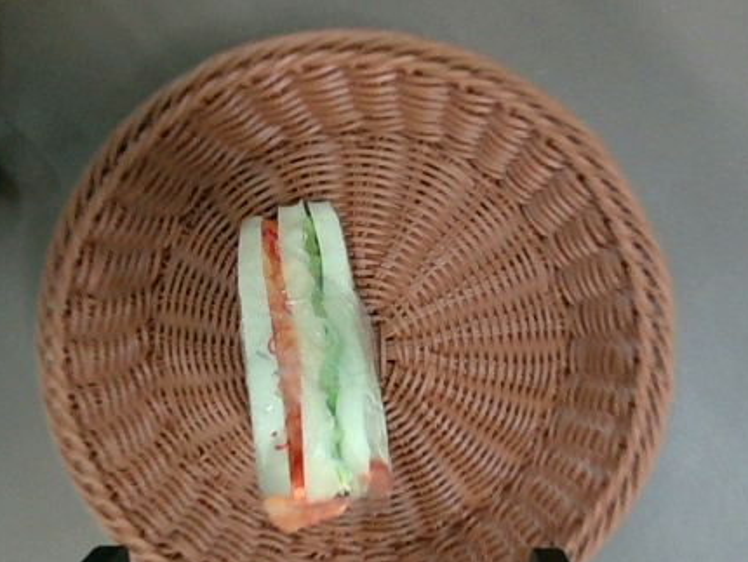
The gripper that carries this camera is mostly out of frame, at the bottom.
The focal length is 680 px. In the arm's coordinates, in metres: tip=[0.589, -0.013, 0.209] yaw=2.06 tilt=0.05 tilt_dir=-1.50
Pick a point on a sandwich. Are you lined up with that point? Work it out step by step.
Sandwich: at (308, 371)
Where the gripper would land: (362, 444)
Offset right in the image ≈ -0.022 m
Offset up in the image ≈ 0.024 m
Image right, in the arm's axes = (cos(yaw), sin(yaw)) = (cos(2.06), sin(2.06)) = (-0.470, 0.883)
Image up, in the arm's axes = (-sin(yaw), cos(yaw)) = (-0.883, -0.470)
Move = offset right * image right + offset up * image up = -0.022 * (-0.470, 0.883) + 0.024 * (-0.883, -0.470) = (-0.011, -0.031) m
New position = tip + move = (0.589, -0.013) + (-0.011, -0.031) = (0.578, -0.044) m
Distance to move = sqrt((-0.011)^2 + (-0.031)^2) = 0.033 m
Lined up (within 0.02 m)? 0.033 >= 0.02, so no
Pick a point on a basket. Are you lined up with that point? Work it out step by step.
Basket: at (555, 261)
Where the gripper would land: (362, 444)
Offset right in the image ≈ 0.091 m
Offset up in the image ≈ 0.065 m
Image right, in the arm's axes = (cos(yaw), sin(yaw)) = (cos(2.06), sin(2.06)) = (-0.470, 0.883)
Image up, in the arm's axes = (-sin(yaw), cos(yaw)) = (-0.883, -0.470)
Move = offset right * image right + offset up * image up = 0.091 * (-0.470, 0.883) + 0.065 * (-0.883, -0.470) = (-0.100, 0.050) m
New position = tip + move = (0.589, -0.013) + (-0.100, 0.050) = (0.489, 0.037) m
Distance to move = sqrt((-0.100)^2 + 0.050^2) = 0.112 m
Lined up (within 0.02 m)? 0.112 >= 0.02, so no
